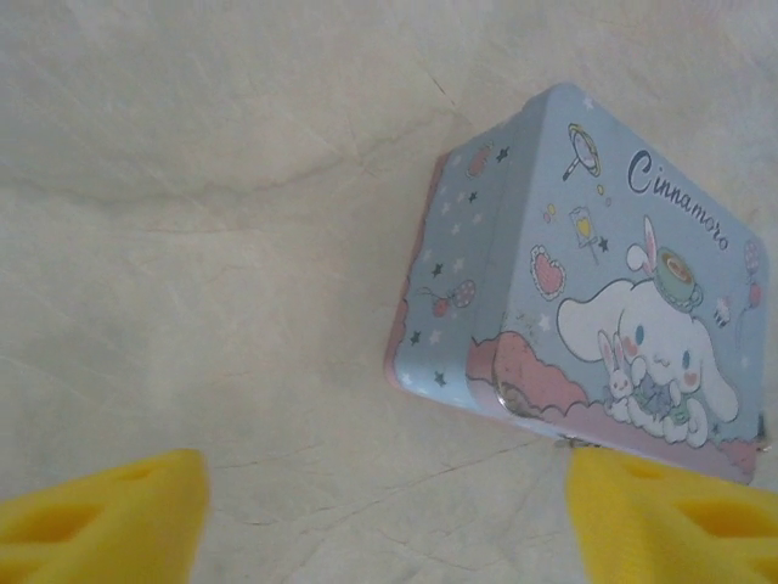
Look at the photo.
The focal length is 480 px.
Taken left-right from the claw, the light-blue cartoon box @ (581, 301) is located 7 centimeters right.
Along where the gripper points, the separation between its tips and the light-blue cartoon box @ (581, 301) is 9 centimeters.
